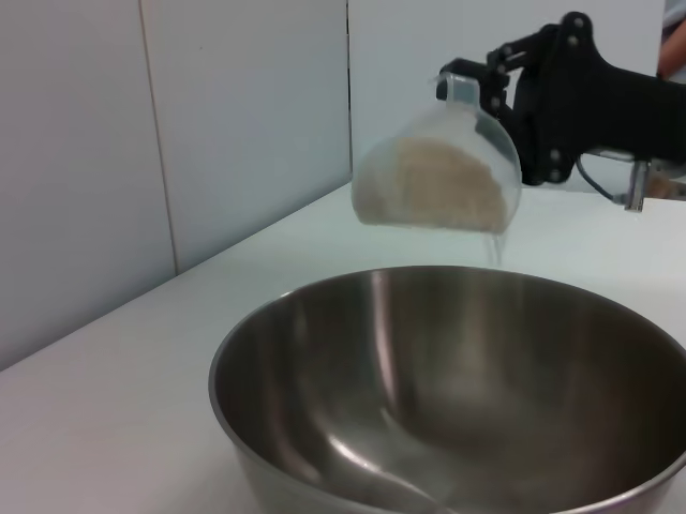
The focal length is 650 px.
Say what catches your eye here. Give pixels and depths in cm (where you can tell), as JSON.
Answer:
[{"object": "tiled wall", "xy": [161, 139], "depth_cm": 61.8}, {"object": "cup", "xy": [441, 161]}, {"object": "rice", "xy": [434, 185]}]

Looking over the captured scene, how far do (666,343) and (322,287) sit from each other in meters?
0.184

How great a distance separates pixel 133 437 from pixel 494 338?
0.232 metres

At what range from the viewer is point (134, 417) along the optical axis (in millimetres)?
431

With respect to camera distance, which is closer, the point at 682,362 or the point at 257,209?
the point at 682,362

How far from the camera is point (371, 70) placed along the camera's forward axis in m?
0.918

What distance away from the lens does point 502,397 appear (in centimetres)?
39.7

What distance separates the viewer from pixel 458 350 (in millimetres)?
410

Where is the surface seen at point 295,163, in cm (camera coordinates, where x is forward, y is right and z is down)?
(83.7, -5.2, -12.4)

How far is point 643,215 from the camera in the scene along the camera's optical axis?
747 millimetres

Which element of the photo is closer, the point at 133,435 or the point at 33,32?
the point at 133,435

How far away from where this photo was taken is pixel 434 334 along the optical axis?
1.353 feet

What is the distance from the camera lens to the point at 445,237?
0.717 metres

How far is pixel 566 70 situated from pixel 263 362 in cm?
23.2

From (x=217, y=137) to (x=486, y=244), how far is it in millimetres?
305

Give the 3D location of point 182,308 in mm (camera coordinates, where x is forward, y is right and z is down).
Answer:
(581, -136, 44)

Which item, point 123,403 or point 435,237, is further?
point 435,237

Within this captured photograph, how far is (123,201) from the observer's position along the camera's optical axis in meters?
0.589
